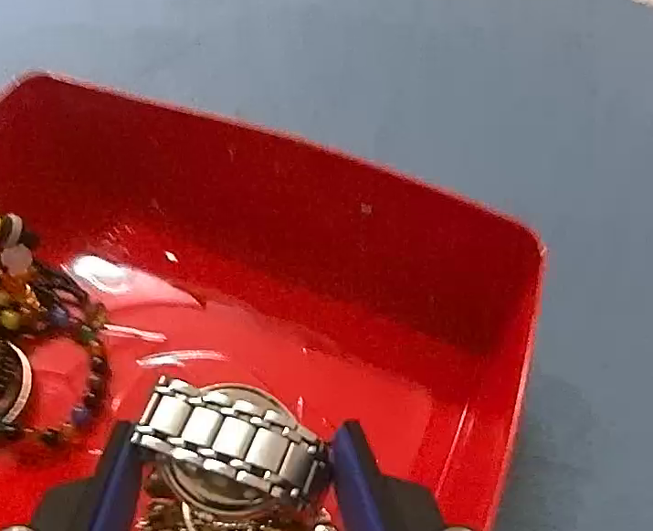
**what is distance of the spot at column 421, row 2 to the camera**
47.5 centimeters

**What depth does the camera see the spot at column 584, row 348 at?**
26.3 centimeters

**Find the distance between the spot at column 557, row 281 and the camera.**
28.6 centimeters

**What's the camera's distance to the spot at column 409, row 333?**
25.4 centimeters

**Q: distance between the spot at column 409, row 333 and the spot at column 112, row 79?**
25.8 centimeters

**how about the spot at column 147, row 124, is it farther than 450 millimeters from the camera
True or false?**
false

